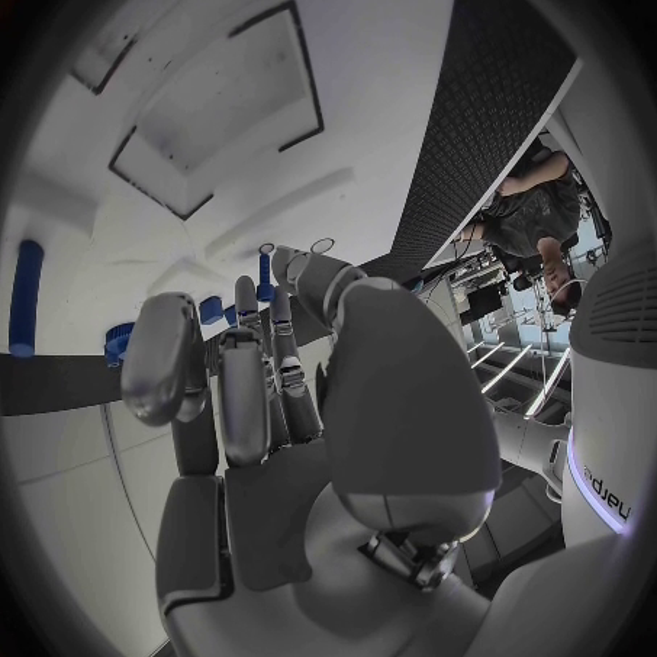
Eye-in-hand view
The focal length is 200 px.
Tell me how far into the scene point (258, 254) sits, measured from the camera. About 14.4 centimeters.
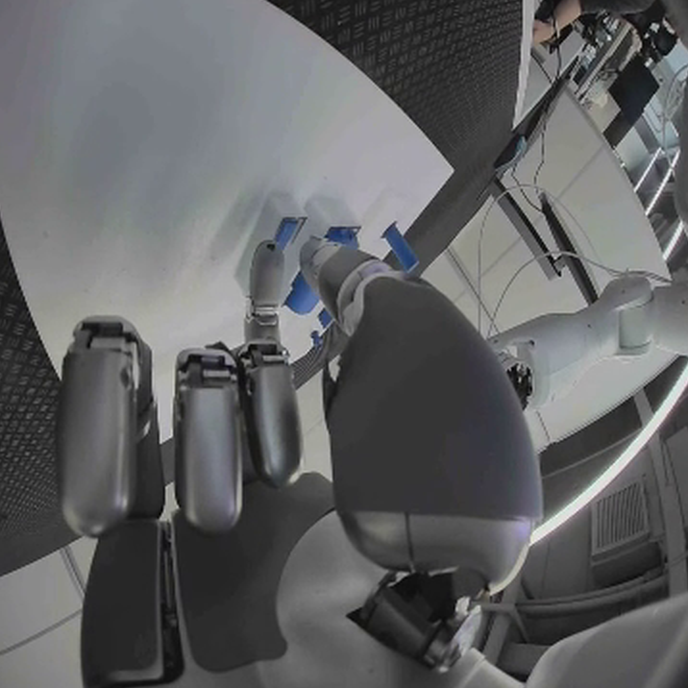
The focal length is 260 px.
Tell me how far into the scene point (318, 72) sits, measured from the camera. About 7.9 centimeters.
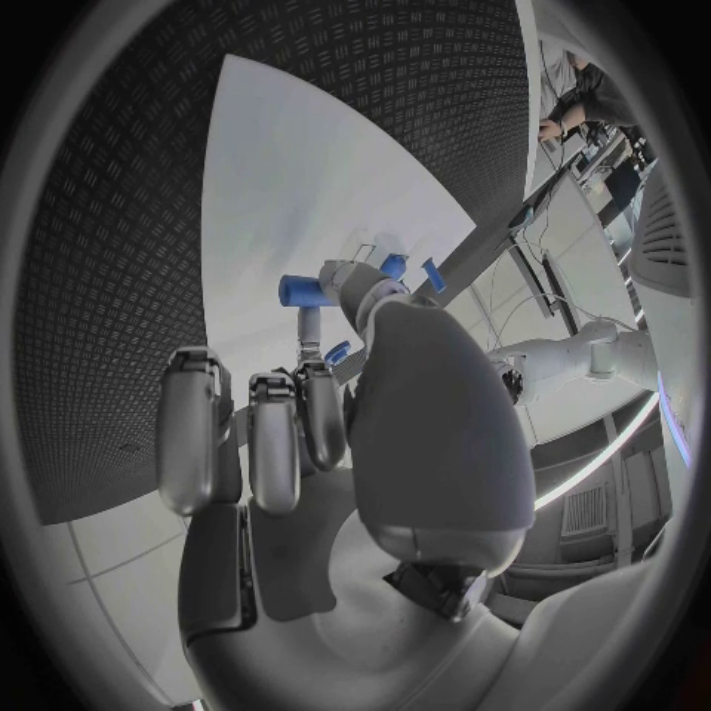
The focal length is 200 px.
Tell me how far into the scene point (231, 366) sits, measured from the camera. About 19.4 centimeters.
